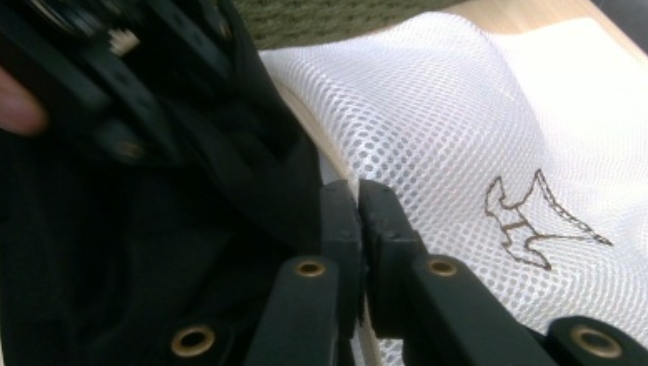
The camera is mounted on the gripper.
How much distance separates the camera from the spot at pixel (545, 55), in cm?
33.5 cm
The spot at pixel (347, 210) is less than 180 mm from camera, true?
yes
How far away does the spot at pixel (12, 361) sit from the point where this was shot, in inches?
6.8 in
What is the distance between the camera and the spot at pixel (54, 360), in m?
0.171 m
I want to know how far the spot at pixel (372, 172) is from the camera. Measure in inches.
4.9 in
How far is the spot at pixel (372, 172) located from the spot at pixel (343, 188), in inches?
1.0 in
